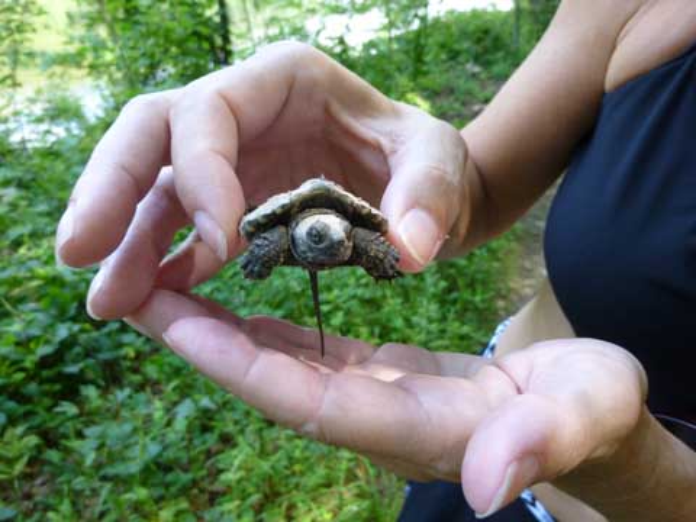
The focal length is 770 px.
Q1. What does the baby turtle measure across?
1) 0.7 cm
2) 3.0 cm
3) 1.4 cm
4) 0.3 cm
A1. 2) 3.0 cm

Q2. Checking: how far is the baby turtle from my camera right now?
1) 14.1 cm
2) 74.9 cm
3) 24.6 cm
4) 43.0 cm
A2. 1) 14.1 cm

